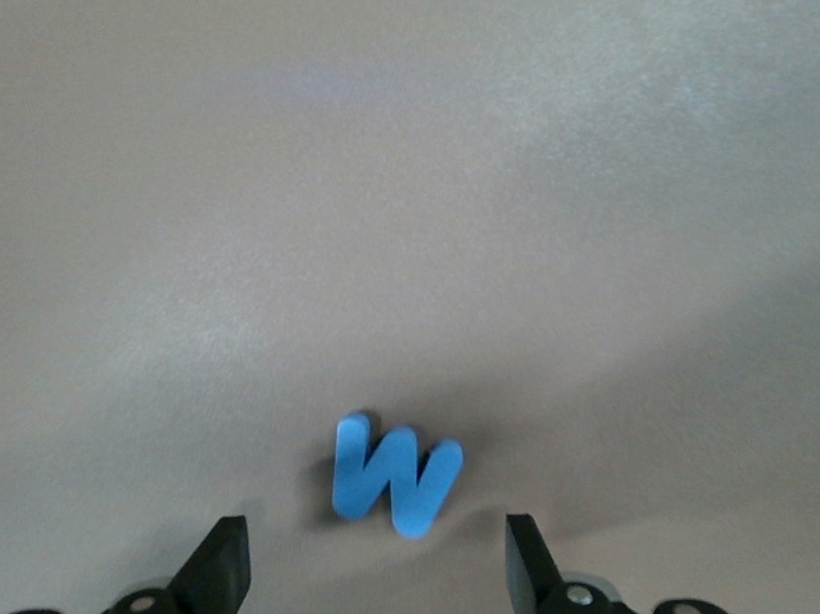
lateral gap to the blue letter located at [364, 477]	4 millimetres left
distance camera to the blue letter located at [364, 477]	162 millimetres
